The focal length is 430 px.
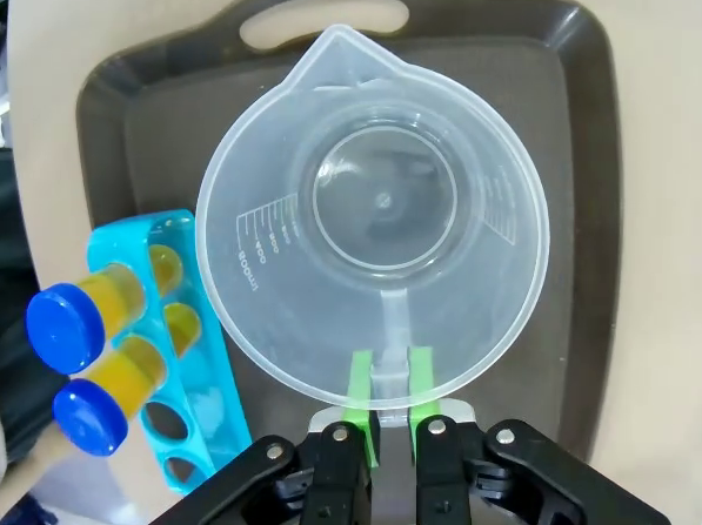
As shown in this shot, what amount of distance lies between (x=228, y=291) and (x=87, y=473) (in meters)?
2.163

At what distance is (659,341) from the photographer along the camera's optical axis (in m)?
0.237

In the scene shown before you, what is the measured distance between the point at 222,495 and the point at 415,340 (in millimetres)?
86

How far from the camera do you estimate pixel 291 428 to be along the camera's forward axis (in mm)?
267

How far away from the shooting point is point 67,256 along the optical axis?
0.821ft

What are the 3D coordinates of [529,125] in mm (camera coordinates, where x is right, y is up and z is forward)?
(95, 73, 205)

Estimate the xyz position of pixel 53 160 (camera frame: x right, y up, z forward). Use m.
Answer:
(-0.200, 0.068, 0.233)

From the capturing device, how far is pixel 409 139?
0.623 feet

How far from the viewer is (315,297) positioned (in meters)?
0.164

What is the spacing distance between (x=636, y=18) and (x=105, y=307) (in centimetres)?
31.4

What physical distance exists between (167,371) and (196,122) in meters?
0.134

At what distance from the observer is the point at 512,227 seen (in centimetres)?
12.5

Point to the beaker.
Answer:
[378,207]

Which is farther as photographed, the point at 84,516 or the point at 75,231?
the point at 84,516

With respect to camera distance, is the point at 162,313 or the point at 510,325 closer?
the point at 510,325

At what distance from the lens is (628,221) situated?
8.54 inches

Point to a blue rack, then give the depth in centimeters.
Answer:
(171,337), 19.5 centimeters

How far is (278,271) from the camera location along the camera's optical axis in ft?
0.492

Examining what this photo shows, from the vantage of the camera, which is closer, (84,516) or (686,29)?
(686,29)
